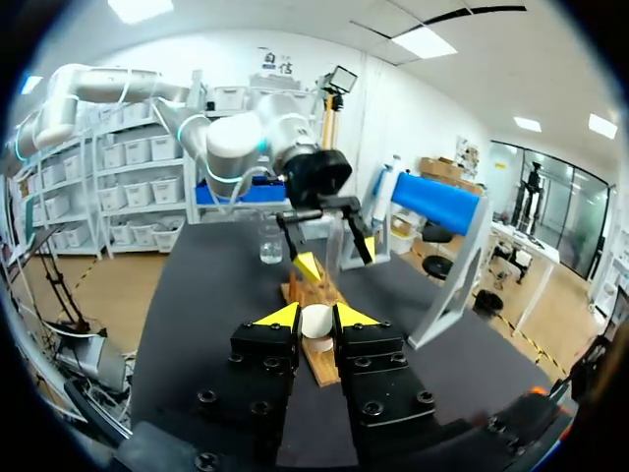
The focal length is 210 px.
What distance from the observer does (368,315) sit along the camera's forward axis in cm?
38.6

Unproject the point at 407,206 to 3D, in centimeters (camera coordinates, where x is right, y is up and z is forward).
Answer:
(17.7, 4.8, 38.6)

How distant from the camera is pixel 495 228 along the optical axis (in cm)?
124.8

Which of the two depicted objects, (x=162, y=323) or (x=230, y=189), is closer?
(x=162, y=323)

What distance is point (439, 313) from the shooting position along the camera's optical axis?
277 millimetres

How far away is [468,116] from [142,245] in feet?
19.929

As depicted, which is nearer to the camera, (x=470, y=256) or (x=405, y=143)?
(x=470, y=256)

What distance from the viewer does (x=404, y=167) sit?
3.047 meters

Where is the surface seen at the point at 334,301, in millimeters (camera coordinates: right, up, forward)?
(24, -107, 298)

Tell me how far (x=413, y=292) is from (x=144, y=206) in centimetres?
218.9

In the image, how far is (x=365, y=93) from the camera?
235.1 centimetres

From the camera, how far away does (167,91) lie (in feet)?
1.238

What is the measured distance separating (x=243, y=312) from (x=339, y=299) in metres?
0.194

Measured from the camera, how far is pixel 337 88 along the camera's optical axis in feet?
5.113

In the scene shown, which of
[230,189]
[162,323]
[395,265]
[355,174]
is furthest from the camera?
[355,174]

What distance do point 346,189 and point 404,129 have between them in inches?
55.22

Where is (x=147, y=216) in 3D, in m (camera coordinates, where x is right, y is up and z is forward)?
(-1.856, 0.143, 1.689)

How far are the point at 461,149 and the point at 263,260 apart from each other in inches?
181.40

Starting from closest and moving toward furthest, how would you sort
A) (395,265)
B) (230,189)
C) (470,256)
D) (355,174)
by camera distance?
(470,256)
(230,189)
(395,265)
(355,174)

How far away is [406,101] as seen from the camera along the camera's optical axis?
8.552ft

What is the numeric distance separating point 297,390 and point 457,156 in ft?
15.221

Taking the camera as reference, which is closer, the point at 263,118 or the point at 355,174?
the point at 263,118

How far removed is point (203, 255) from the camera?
524mm
